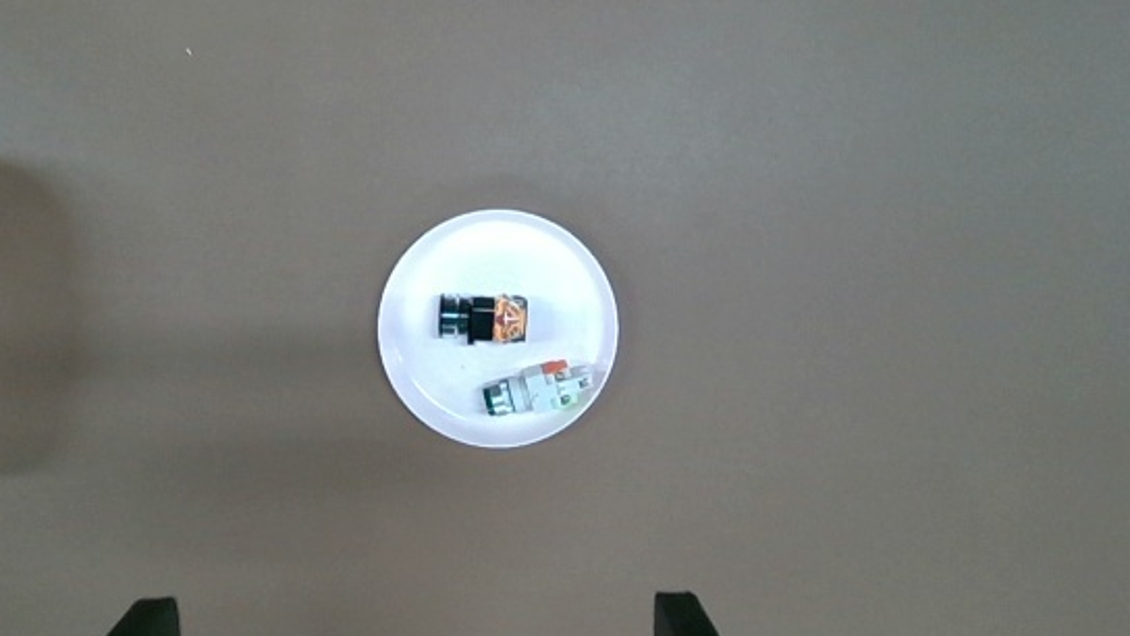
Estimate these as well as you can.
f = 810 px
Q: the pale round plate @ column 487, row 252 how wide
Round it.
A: Around 7 inches across.
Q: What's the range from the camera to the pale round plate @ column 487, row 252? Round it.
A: 25 inches from the camera.
